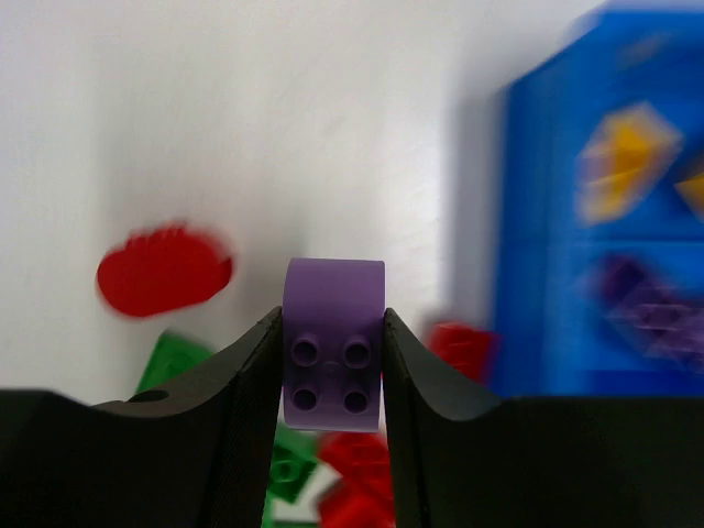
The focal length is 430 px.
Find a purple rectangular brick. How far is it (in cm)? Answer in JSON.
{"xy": [333, 297], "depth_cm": 13.0}
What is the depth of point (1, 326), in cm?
25.0
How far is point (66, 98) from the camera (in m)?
0.239
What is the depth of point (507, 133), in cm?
24.1
